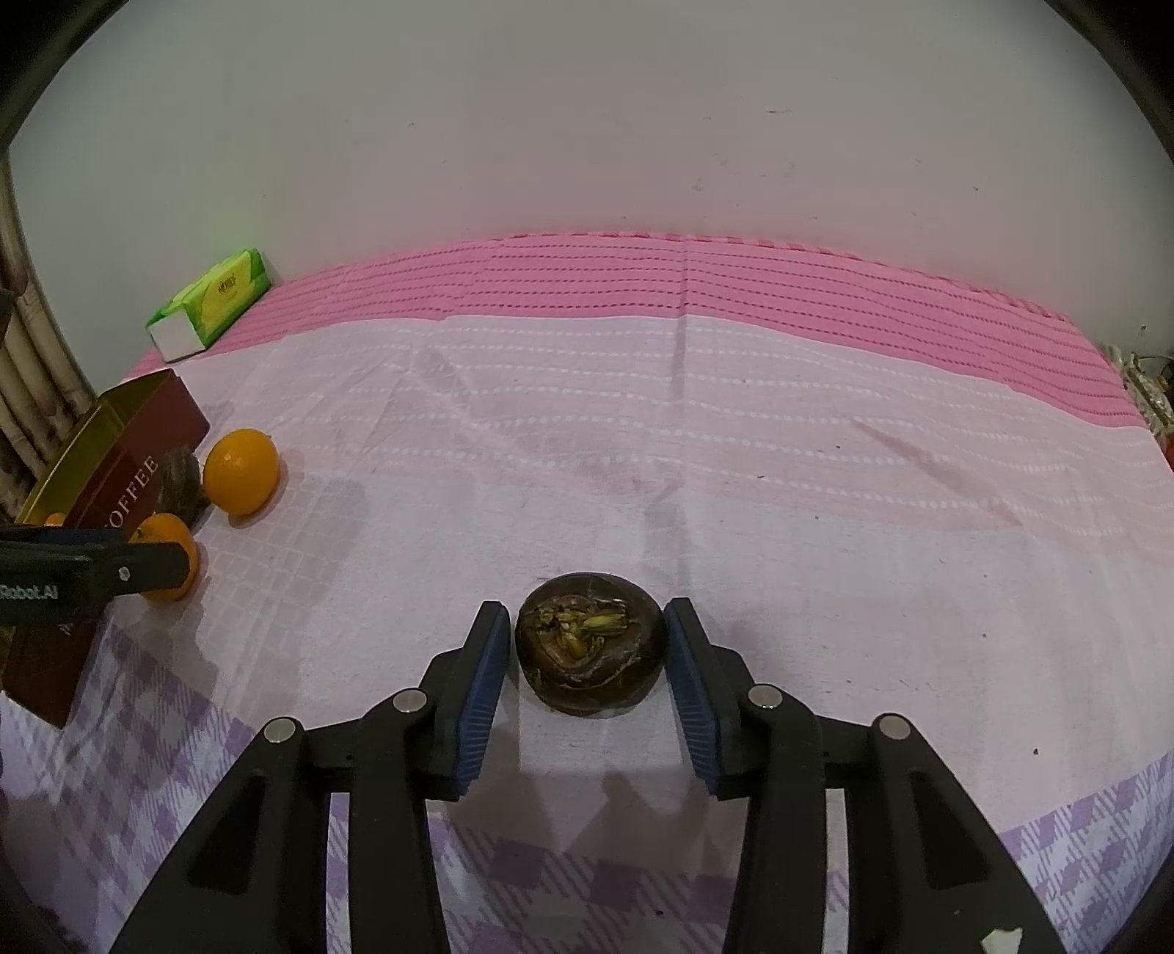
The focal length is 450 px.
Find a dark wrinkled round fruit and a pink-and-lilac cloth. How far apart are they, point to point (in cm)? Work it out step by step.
Dark wrinkled round fruit: at (588, 634), depth ≈ 10.2 cm
Pink-and-lilac cloth: at (899, 488), depth ≈ 14.6 cm
Offset across the image ≈ 12.8 cm
Depth offset = 14.6 - 10.2 = 4.4 cm
Distance = sqrt(offset across the image^2 + depth offset^2) = sqrt(12.8^2 + 4.4^2) = 13.5 cm
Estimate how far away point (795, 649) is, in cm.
11.3
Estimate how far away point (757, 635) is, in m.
0.12
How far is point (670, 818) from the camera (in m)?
0.09
